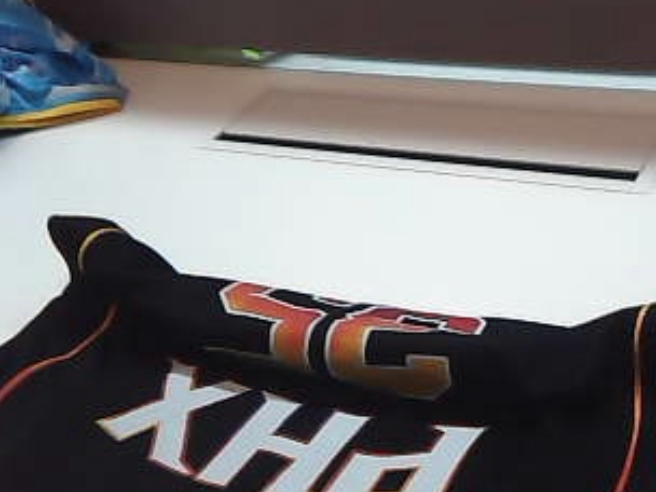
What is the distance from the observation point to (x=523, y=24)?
80.2 cm

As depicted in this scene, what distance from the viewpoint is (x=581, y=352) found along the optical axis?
0.49 metres

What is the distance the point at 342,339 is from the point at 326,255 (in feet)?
0.50

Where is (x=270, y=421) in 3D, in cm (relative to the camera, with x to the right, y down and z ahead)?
(-3.1, 9.6, 53.7)

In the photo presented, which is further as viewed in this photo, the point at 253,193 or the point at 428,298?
the point at 253,193

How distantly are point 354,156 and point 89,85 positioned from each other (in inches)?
12.54

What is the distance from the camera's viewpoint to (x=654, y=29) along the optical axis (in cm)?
74.2

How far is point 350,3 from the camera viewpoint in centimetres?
88.0

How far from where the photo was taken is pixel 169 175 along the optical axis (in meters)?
0.83

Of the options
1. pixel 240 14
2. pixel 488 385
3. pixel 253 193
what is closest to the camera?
pixel 488 385

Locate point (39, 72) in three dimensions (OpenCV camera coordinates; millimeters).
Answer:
(-267, -162, 989)

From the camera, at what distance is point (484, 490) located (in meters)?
0.45

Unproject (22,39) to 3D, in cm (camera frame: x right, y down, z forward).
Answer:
(-28.4, -19.3, 99.7)

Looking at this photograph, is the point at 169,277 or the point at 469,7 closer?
the point at 169,277

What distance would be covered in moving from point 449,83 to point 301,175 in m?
0.18

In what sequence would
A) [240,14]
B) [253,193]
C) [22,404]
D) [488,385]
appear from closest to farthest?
[488,385]
[22,404]
[253,193]
[240,14]

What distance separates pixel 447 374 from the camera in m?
0.50

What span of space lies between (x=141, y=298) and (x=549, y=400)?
25.7cm

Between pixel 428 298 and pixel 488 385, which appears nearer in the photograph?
pixel 488 385

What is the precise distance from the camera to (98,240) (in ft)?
2.08

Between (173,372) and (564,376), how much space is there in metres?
0.23

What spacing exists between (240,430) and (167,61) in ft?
1.95

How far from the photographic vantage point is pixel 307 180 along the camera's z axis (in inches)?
30.51
